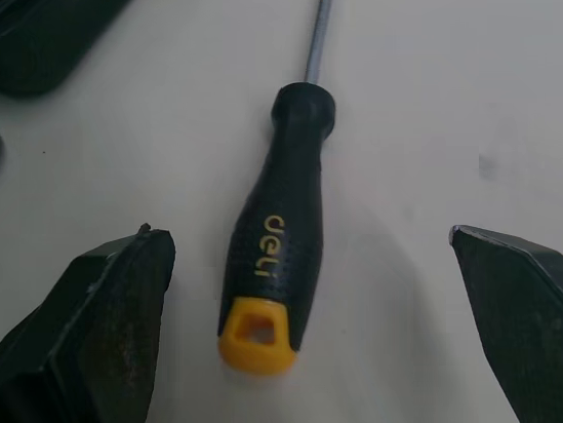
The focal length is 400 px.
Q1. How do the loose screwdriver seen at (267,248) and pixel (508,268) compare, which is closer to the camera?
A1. pixel (508,268)

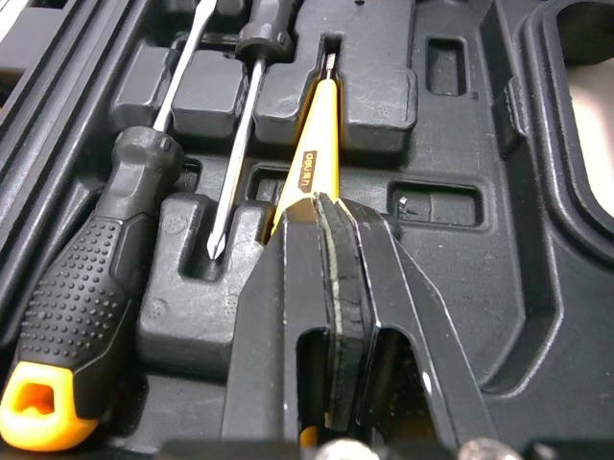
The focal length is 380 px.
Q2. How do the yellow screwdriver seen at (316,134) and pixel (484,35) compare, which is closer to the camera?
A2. the yellow screwdriver seen at (316,134)

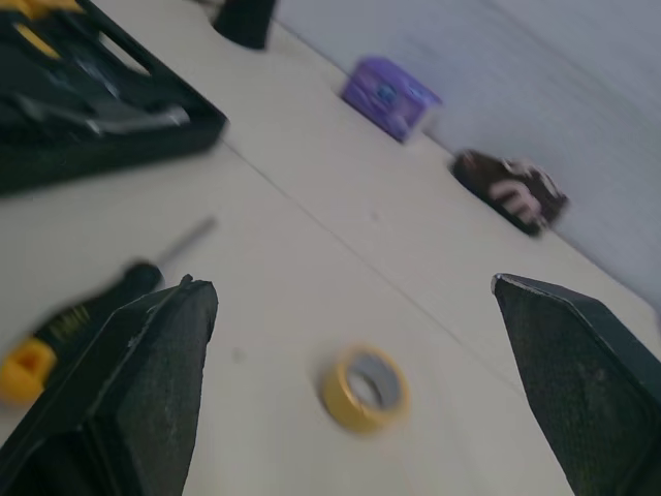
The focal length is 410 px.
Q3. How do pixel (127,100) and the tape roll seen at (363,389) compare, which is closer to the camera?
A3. the tape roll seen at (363,389)

